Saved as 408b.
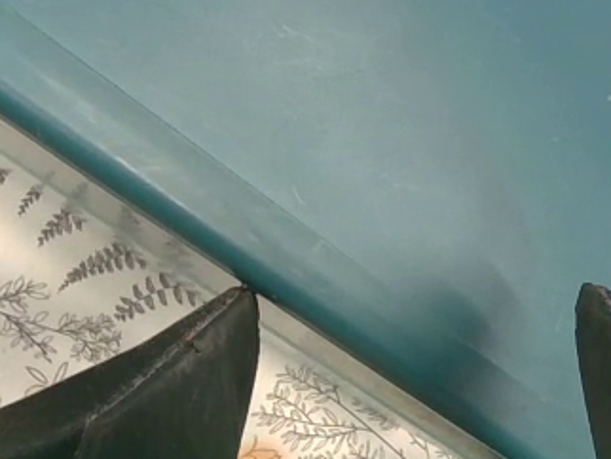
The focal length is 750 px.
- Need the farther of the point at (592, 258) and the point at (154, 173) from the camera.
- Between the point at (592, 258) and the point at (154, 173), the more distant from the lens is the point at (592, 258).
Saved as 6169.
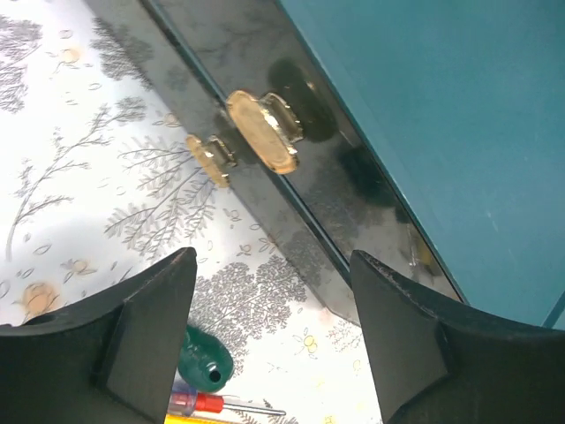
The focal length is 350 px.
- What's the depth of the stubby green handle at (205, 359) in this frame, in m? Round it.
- The stubby green handle at (205, 359) appears at a camera distance of 0.23 metres.
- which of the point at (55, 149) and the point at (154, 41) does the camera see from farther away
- Depth comparison of the point at (55, 149) and the point at (154, 41): the farther is the point at (55, 149).
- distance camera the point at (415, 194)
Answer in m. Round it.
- Along the camera's viewing axis, the point at (415, 194) is 0.13 metres out.
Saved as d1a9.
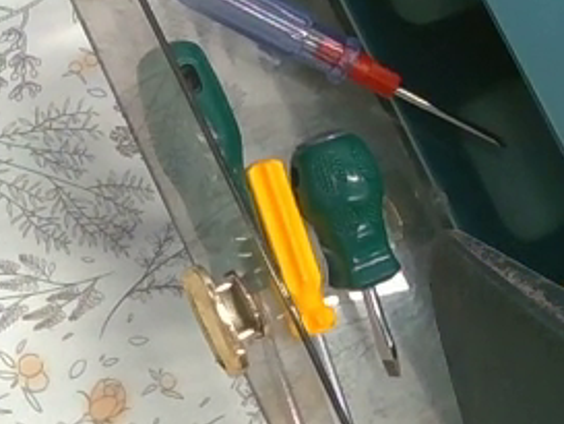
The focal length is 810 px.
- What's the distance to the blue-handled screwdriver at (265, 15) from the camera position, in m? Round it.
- The camera's distance to the blue-handled screwdriver at (265, 15) comes out to 0.33 metres.
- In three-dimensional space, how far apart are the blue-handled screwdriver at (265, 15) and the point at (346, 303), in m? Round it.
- distance from the blue-handled screwdriver at (265, 15) to the point at (346, 303) is roughly 0.16 metres
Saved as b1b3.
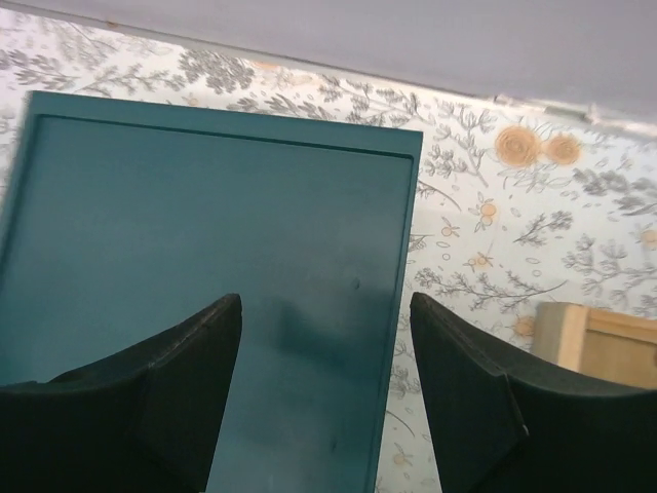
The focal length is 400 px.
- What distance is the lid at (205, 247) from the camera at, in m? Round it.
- The z-distance from the camera to the lid at (205, 247) is 0.22 metres.
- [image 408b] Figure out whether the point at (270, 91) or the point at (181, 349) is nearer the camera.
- Of the two, the point at (181, 349) and the point at (270, 91), the one nearest the camera is the point at (181, 349).
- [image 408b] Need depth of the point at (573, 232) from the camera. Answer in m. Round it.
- Along the camera's viewing axis, the point at (573, 232) is 0.17 metres out.
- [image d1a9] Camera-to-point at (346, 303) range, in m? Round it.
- In camera coordinates, the point at (346, 303) has a depth of 0.42 metres.
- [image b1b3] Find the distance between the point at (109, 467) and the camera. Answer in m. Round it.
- The z-distance from the camera to the point at (109, 467) is 0.06 metres.
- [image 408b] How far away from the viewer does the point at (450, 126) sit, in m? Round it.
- Measured from the camera, the point at (450, 126) is 0.16 metres away.
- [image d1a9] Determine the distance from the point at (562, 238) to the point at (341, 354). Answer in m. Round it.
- The 3D distance between the point at (562, 238) and the point at (341, 354) comes to 0.12 metres.
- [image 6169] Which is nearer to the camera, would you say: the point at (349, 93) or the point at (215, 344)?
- Depth-wise, of the point at (349, 93) and the point at (215, 344), the nearer is the point at (349, 93).
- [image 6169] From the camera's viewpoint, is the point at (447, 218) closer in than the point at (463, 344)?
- Nope
